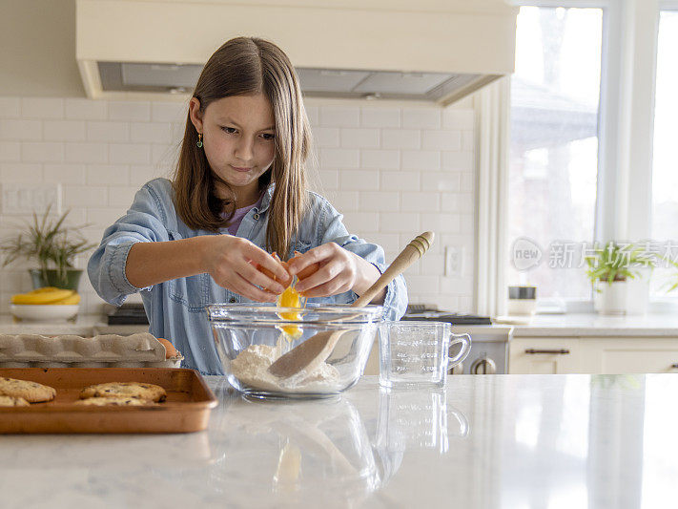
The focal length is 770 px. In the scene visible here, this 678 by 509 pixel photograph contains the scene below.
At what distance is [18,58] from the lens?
118 inches

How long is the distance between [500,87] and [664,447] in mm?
2592

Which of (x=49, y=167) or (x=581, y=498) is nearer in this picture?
(x=581, y=498)

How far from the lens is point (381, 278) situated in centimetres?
103

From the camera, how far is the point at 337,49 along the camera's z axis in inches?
100

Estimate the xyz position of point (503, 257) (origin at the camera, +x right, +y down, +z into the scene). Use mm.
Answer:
(690, 12, 3203)

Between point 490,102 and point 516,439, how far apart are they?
8.44 ft

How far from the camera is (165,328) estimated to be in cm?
152

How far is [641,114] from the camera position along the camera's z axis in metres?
3.45

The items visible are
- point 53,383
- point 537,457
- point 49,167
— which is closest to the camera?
point 537,457

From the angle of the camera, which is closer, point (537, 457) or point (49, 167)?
point (537, 457)

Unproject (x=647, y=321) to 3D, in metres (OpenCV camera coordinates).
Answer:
(1.24, 0.27, 3.08)

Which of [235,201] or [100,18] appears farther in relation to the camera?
[100,18]

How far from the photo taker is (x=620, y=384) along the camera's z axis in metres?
1.20

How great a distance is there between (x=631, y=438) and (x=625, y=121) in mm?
2941

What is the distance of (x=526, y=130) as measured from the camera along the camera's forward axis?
345cm

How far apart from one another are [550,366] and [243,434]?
6.96 feet

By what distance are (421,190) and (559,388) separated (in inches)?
82.5

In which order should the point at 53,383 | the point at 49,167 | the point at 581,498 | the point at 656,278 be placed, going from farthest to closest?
1. the point at 656,278
2. the point at 49,167
3. the point at 53,383
4. the point at 581,498

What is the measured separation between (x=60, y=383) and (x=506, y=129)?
2.57 metres

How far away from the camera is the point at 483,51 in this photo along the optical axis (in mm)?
2616

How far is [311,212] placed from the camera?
1591mm

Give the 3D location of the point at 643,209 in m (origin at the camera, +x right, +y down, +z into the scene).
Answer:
(1.37, -0.20, 3.46)
